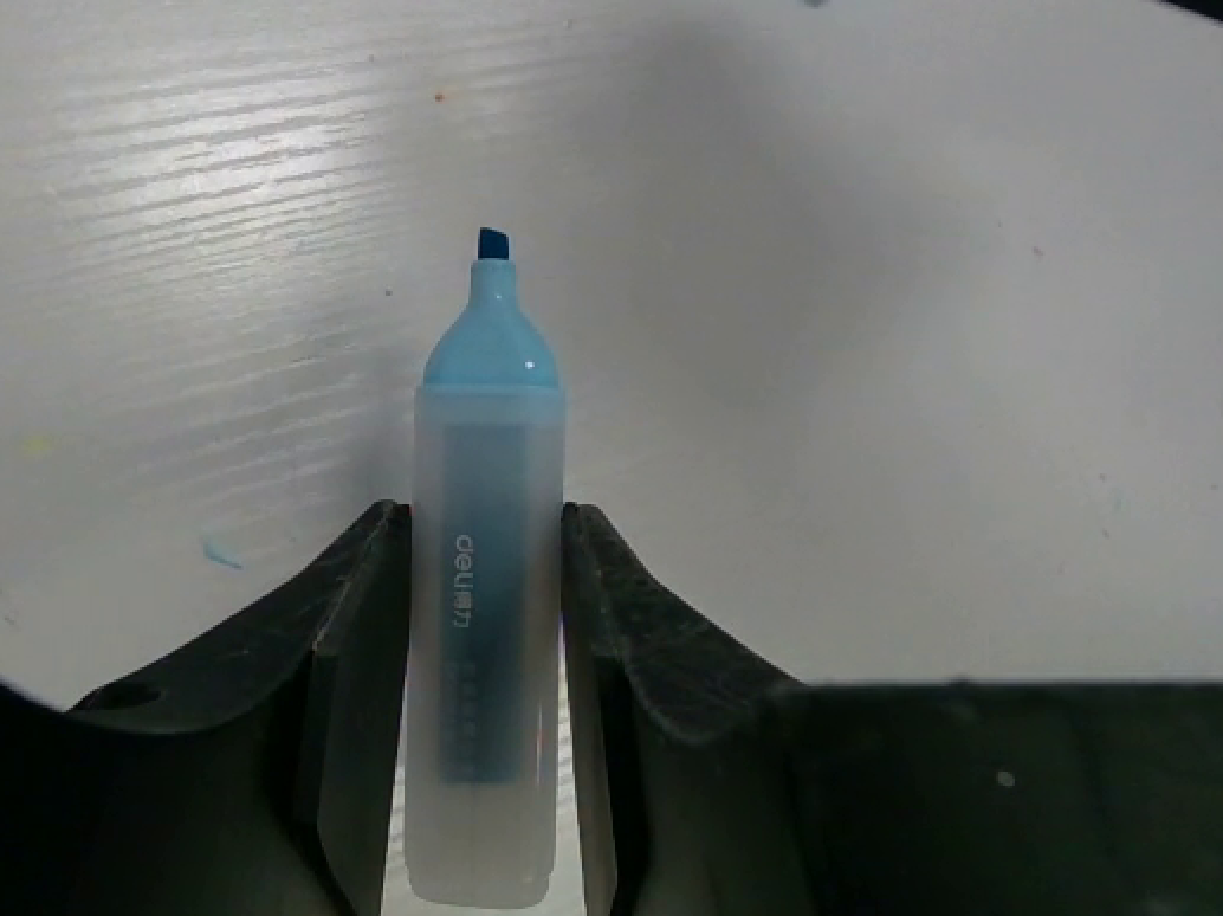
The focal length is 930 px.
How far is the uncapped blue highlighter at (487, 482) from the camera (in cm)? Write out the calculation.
Real size ≈ 10.5 cm
Edges: (477, 905), (493, 233)
Size in the image = sqrt((493 - 477)^2 + (905 - 233)^2) = 672 px
Distance = focal length * real size / size in the image = 930 * 10.5 / 672 = 14.5 cm
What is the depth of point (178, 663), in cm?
8.3
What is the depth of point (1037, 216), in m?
0.26
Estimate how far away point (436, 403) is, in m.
0.14
